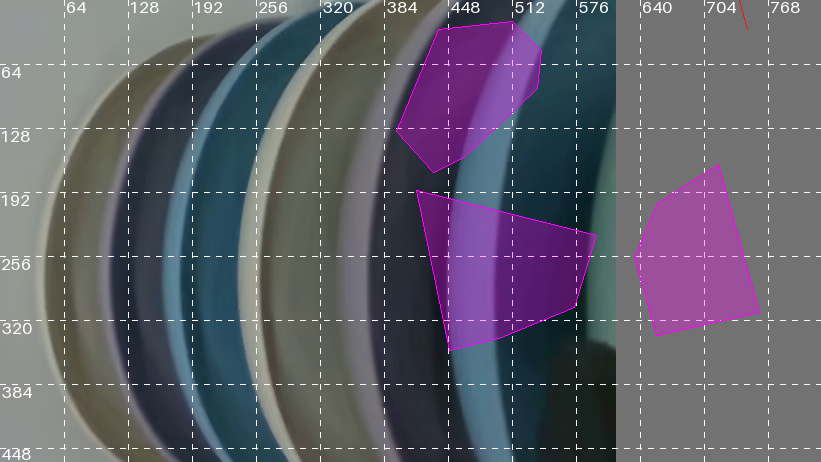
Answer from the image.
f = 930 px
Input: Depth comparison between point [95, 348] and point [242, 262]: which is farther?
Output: point [95, 348]
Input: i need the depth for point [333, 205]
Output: about 29.8 centimeters
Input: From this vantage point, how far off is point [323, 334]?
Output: about 29.4 centimeters
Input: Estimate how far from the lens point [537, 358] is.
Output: about 22.8 centimeters
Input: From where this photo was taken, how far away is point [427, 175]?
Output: about 25.6 centimeters
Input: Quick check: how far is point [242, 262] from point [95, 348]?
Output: about 10.2 centimeters
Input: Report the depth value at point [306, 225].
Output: about 29.1 centimeters
